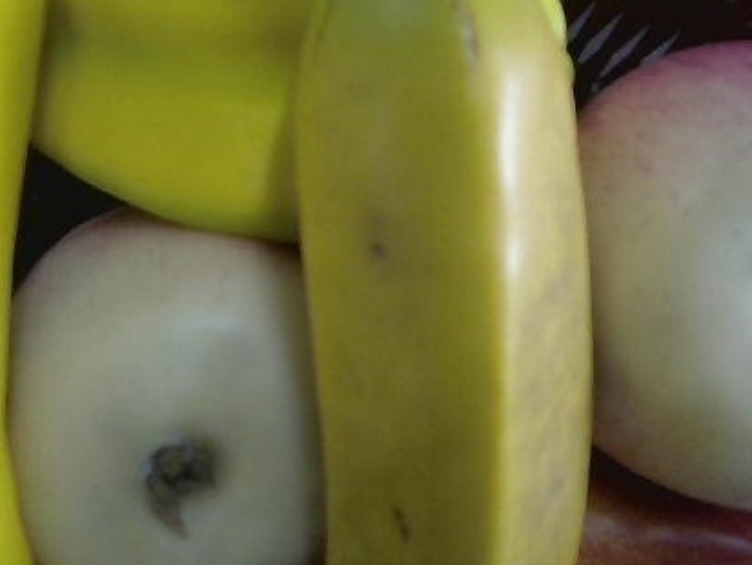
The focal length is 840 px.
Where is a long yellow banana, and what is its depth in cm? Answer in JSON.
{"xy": [437, 155], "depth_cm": 10.1}
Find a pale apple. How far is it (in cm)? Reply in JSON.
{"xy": [162, 421], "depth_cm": 12.8}
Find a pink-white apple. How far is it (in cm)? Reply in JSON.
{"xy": [749, 166], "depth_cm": 12.4}
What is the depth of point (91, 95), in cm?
13.5
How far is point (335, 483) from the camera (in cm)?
12.0
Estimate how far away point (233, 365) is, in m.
0.13
